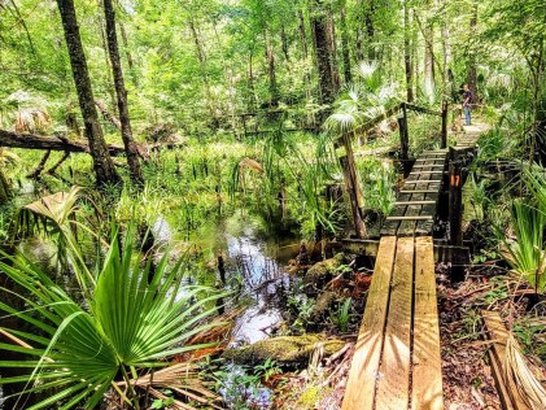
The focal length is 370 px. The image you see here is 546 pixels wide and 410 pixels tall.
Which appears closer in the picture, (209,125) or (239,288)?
(239,288)

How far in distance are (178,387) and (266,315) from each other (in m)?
1.76

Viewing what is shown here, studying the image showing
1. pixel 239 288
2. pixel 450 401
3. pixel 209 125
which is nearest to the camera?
pixel 450 401

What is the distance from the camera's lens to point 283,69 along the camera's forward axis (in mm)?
20140

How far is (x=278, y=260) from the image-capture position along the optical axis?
18.4 ft

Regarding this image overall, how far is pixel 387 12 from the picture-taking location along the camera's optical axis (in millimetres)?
7777

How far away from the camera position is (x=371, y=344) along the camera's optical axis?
2.41m

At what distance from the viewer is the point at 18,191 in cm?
897

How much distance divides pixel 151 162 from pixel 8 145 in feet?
9.19

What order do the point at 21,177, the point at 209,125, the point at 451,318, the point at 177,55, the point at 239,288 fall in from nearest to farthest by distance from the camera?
the point at 451,318
the point at 239,288
the point at 21,177
the point at 209,125
the point at 177,55

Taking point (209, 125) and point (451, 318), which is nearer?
point (451, 318)

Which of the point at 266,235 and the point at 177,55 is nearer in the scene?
the point at 266,235

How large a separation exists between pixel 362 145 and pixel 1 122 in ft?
33.4

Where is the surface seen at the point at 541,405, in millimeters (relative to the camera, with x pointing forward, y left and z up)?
(1911, -1496, -1111)

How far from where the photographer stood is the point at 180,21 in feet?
52.8

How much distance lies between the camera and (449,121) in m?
11.0

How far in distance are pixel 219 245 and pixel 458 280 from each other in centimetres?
382

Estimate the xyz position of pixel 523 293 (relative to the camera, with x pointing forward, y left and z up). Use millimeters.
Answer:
(2885, -2142, -761)

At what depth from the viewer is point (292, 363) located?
3148 millimetres

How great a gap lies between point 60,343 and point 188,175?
7746mm

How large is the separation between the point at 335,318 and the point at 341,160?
1.66 metres

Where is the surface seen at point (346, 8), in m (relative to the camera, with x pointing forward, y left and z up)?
(11.20, -2.44, 6.37)

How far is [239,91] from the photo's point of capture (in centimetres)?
2049
